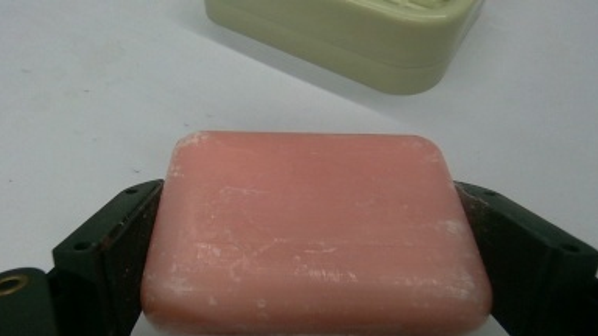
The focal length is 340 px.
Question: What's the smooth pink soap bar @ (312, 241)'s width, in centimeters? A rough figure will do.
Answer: 5 centimeters

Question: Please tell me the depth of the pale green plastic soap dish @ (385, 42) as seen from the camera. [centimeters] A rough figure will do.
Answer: 12 centimeters

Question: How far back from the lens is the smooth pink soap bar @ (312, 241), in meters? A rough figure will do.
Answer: 0.07 meters

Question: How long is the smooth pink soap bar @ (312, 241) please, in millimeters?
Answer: 69 millimeters

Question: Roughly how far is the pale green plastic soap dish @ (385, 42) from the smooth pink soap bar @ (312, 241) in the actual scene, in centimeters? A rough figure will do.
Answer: 9 centimeters

